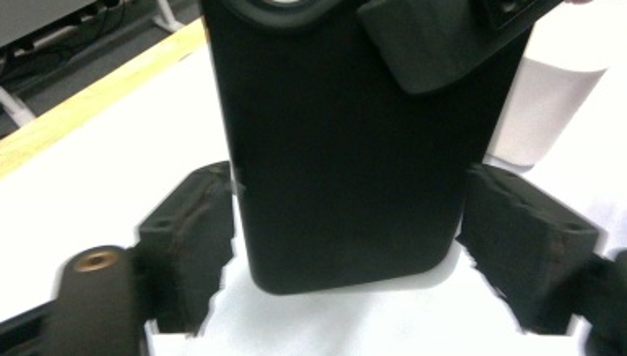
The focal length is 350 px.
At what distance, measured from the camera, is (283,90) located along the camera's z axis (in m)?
0.073

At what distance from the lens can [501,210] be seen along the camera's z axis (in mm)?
94

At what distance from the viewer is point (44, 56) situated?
5.623 feet

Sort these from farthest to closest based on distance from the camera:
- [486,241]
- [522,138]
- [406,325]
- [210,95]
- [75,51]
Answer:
[75,51] > [210,95] > [522,138] > [406,325] > [486,241]

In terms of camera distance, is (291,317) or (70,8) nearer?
(291,317)

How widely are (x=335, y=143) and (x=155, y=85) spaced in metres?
0.366

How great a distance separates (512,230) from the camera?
0.295 ft

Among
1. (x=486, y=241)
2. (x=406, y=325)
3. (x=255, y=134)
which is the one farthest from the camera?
(x=406, y=325)

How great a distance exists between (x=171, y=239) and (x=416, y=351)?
0.569 feet

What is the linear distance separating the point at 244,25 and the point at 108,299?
0.185 feet

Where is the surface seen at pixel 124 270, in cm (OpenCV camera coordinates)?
(-3.9, 1.9, 7.3)

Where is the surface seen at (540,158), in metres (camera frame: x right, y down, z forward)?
(0.166, -0.014, 0.255)

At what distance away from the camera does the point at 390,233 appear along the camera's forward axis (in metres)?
0.105

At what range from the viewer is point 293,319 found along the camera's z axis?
0.219 meters

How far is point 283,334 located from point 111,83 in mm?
383

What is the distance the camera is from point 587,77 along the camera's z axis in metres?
0.189

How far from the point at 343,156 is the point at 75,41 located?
2.184 meters

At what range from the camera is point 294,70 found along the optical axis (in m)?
0.071

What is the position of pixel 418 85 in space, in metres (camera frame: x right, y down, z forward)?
(0.021, -0.018, 0.069)

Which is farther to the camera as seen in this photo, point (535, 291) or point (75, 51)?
point (75, 51)

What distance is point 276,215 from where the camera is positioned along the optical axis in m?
0.094

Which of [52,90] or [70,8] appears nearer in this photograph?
[70,8]
